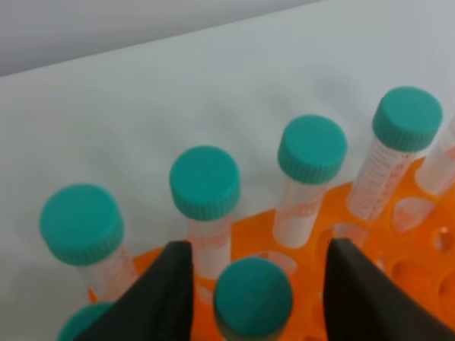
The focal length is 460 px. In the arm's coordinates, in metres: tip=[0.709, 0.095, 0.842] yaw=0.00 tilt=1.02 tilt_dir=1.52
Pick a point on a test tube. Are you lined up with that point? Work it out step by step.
Test tube: pixel (253, 304)
Where the gripper would land if lowered vertically: (260, 273)
Gap right in the picture ≈ -0.003 m
Gap up in the picture ≈ -0.013 m
Picture right, in the arm's axes = (cos(yaw), sin(yaw)) = (cos(0.00), sin(0.00)) = (1.000, 0.000)
Picture up, in the arm's axes = (-sin(yaw), cos(yaw)) = (0.000, 1.000)
Move = gap right × picture right + gap up × picture up = -0.003 × (1.000, 0.000) + (-0.013) × (0.000, 1.000) = (-0.003, -0.013) m
Target = tip + move = (0.709, 0.095) + (-0.003, -0.013) = (0.706, 0.082) m
Length of the move = √((-0.003)² + (-0.013)²) = 0.013 m
Lined up (within 0.02 m)? 0.013 < 0.02, so yes
